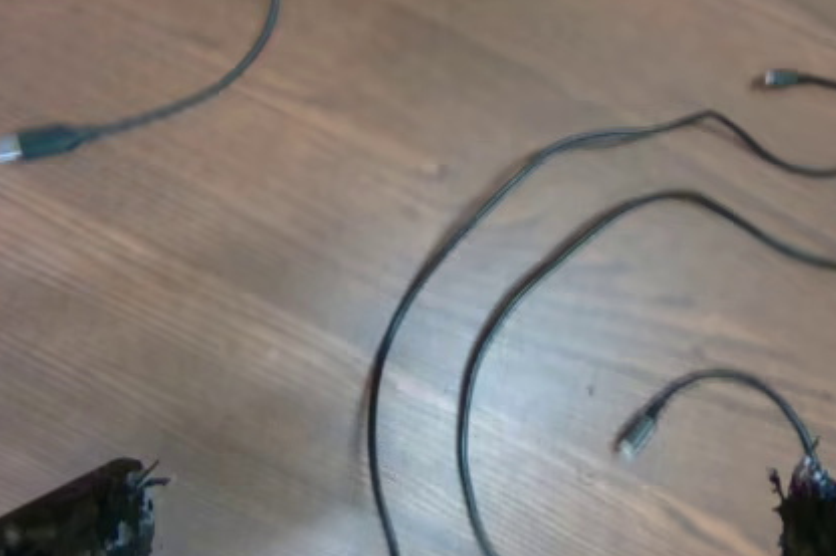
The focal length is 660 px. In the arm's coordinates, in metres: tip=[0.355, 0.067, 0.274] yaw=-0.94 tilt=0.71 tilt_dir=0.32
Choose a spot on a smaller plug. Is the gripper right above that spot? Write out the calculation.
Smaller plug: pixel (41, 141)
Going straight down, the gripper lands at: (344, 431)
Offset right in the image ≈ -0.168 m
Offset up in the image ≈ 0.148 m
Image right, in the arm's axes = (cos(yaw), sin(yaw)) = (cos(-0.94), sin(-0.94)) = (0.590, -0.808)
Image up, in the arm's axes = (-sin(yaw), cos(yaw)) = (0.808, 0.590)
Move = offset right · image right + offset up · image up = -0.168 · (0.590, -0.808) + 0.148 · (0.808, 0.590) = (0.020, 0.223) m
Goal = tip + move = (0.355, 0.067) + (0.020, 0.223) = (0.375, 0.290) m
Length of the move = √(0.020² + 0.223²) = 0.224 m
Lined up (within 0.02 m)? 0.224 ≥ 0.02, so no
